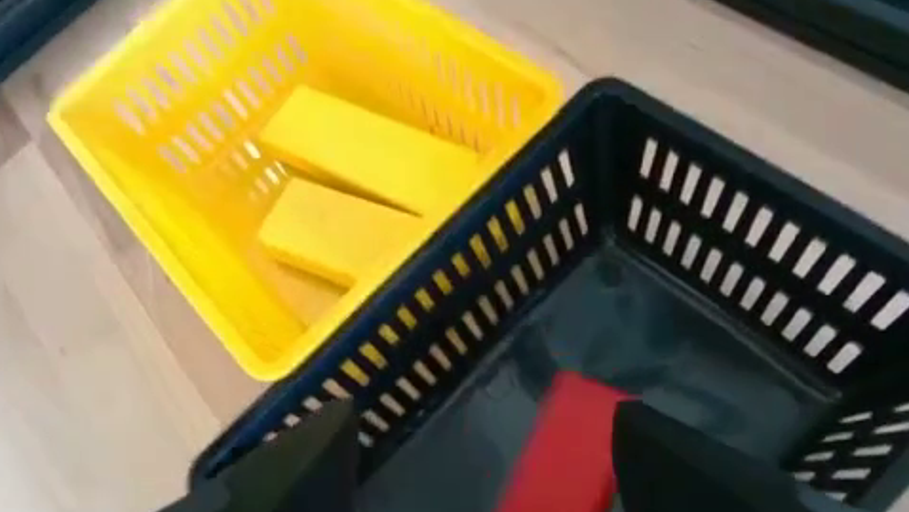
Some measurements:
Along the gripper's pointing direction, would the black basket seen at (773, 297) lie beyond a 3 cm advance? Yes.
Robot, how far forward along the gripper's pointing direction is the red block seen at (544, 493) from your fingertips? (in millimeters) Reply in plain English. The remaining forward travel before the fingers are even with the red block seen at (544, 493) is 42 mm.
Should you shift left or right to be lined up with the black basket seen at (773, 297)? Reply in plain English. Horizontally, the black basket seen at (773, 297) is offset from the gripper to the right.
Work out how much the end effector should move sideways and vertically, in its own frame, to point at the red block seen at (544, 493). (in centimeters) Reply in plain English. To center the red block seen at (544, 493) on the tool axis, the gripper moves 2.1 cm right and 4.4 cm down.
